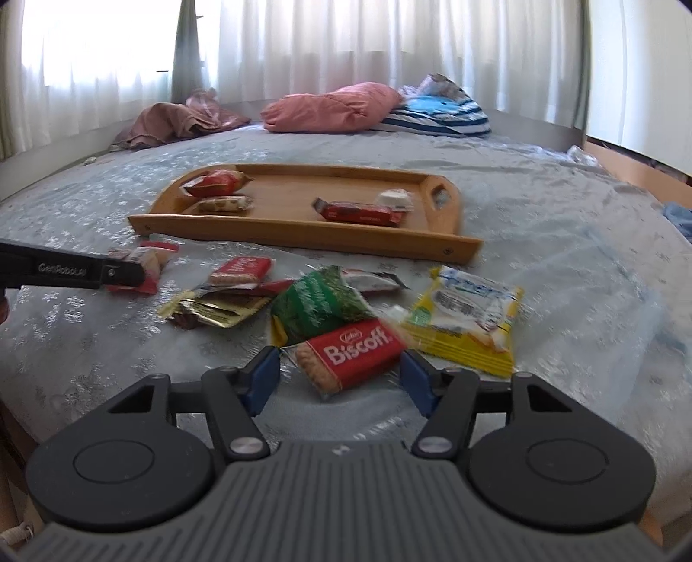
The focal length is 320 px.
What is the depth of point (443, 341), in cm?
18.0
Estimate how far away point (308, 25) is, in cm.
136.8
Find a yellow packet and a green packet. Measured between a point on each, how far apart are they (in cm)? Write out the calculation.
Yellow packet: at (465, 314), depth ≈ 19.4 cm
Green packet: at (320, 303), depth ≈ 18.5 cm
Difference across the image ≈ 9.1 cm
Depth difference = 19.4 − 18.5 = 0.9 cm
Total distance = √(difference across the image² + depth difference²) = √(9.1² + 0.9²) = 9.1 cm
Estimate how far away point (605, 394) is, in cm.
13.0
